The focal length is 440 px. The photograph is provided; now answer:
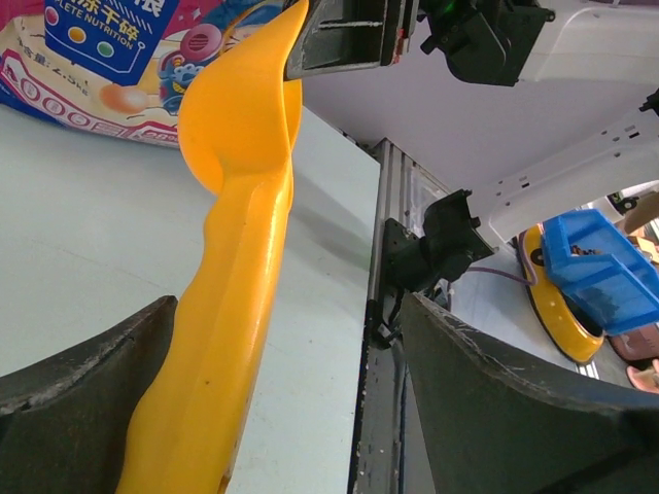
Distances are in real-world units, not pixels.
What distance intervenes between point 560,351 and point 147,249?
79.4cm

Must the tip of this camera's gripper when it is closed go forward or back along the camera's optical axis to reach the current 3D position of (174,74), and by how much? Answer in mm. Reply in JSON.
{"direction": "forward", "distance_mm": 193}

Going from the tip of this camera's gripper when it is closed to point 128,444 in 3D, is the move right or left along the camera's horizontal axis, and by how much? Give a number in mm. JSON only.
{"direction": "left", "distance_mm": 32}

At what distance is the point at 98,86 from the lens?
338 mm

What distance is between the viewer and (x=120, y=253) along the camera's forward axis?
1.284 feet

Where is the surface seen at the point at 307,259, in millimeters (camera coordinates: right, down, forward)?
(-29, 16, 548)

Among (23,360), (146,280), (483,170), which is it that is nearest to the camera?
(23,360)

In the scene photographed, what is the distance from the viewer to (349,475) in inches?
17.07

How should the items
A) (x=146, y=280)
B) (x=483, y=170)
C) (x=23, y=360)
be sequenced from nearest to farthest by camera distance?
(x=23, y=360)
(x=146, y=280)
(x=483, y=170)

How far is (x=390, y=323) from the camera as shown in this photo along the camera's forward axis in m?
0.57

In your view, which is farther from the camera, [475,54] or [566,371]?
[475,54]

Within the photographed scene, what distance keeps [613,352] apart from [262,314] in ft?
14.77

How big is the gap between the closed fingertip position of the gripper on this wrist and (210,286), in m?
0.04

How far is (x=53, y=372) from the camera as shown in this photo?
0.08 metres

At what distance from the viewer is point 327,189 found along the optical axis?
0.65 meters

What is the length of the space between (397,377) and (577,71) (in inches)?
14.30

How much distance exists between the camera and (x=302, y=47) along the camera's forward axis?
21.9cm

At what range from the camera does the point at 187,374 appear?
0.10m

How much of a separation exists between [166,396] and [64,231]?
0.34 meters

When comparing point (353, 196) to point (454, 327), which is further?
point (353, 196)

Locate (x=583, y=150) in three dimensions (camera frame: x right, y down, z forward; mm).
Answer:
(266, -101, 485)

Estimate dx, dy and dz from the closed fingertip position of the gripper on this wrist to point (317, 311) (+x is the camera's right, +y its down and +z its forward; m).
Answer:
(-0.001, 0.057, 0.367)

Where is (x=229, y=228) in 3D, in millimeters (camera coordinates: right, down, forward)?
(-29, -5, 127)

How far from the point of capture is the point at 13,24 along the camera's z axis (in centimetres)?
30.9

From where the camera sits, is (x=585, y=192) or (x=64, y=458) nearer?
(x=64, y=458)

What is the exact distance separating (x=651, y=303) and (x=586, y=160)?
0.57 m

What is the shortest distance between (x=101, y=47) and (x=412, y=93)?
573 mm
